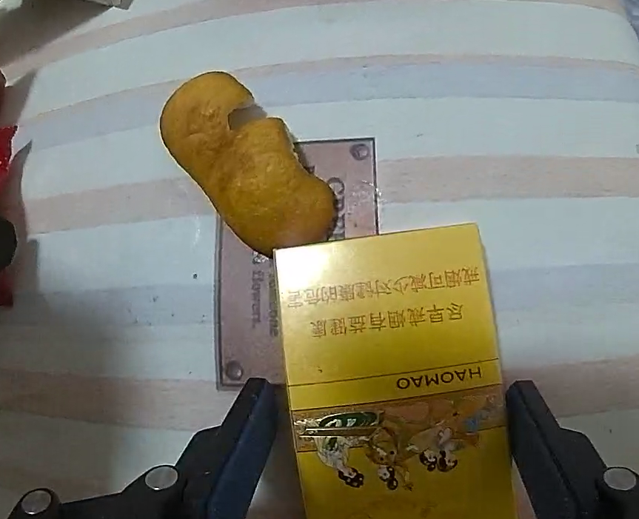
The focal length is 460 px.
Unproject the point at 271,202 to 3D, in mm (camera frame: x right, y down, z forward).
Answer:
(-14, -16, 127)

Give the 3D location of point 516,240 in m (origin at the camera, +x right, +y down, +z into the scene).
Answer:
(0.057, -0.006, 0.124)

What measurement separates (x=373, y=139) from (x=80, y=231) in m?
0.106

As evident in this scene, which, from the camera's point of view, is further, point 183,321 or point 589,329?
point 183,321

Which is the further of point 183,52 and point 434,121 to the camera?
point 183,52

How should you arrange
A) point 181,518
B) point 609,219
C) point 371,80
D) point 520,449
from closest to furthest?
point 181,518 < point 520,449 < point 609,219 < point 371,80

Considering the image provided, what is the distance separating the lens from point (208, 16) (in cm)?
15.9

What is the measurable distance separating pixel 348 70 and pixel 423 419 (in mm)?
110

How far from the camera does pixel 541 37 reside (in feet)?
0.446

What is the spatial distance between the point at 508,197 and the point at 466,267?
3.1cm

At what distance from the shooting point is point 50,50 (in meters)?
0.172

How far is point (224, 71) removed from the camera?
15.1cm

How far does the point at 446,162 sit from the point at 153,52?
0.120 m

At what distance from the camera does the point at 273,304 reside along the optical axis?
0.432ft

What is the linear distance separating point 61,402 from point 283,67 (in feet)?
0.456

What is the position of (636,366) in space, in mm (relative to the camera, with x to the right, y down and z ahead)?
(93, 32, 110)

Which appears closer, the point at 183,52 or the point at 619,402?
the point at 619,402

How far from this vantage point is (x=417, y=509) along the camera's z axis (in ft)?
0.338

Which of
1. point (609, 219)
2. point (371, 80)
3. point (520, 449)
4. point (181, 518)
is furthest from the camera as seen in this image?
point (371, 80)

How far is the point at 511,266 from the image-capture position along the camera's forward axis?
123 mm

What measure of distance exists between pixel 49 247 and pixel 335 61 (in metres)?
0.122

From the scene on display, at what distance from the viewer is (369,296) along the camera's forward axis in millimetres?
117

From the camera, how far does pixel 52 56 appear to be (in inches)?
6.73
